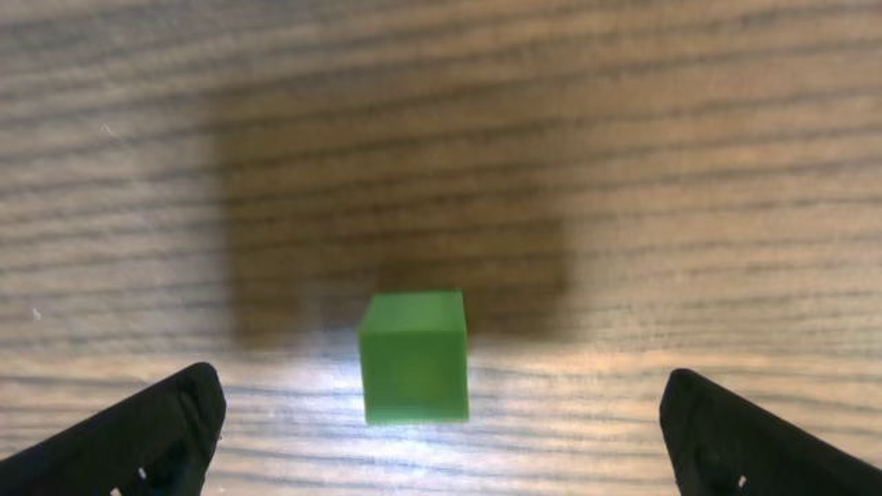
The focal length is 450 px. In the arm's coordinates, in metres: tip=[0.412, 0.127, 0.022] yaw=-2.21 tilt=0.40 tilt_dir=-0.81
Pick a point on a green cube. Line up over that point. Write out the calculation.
Green cube: pixel (415, 357)
Where the gripper would land: (443, 385)
Error right in the picture ≈ -0.006 m
Error up in the picture ≈ 0.007 m
Picture right, in the arm's axes = (cos(yaw), sin(yaw)) = (cos(-2.21), sin(-2.21)) = (-0.597, -0.803)
Picture up, in the arm's axes = (-sin(yaw), cos(yaw)) = (0.803, -0.597)
Move = error right × picture right + error up × picture up = -0.006 × (-0.597, -0.803) + 0.007 × (0.803, -0.597) = (0.009, 0.001) m
Target = tip + move = (0.412, 0.127) + (0.009, 0.001) = (0.421, 0.128) m
Distance to move = √(0.009² + 0.001²) = 0.009 m
Lined up before moving (within 0.02 m)? 0.009 < 0.02, so yes
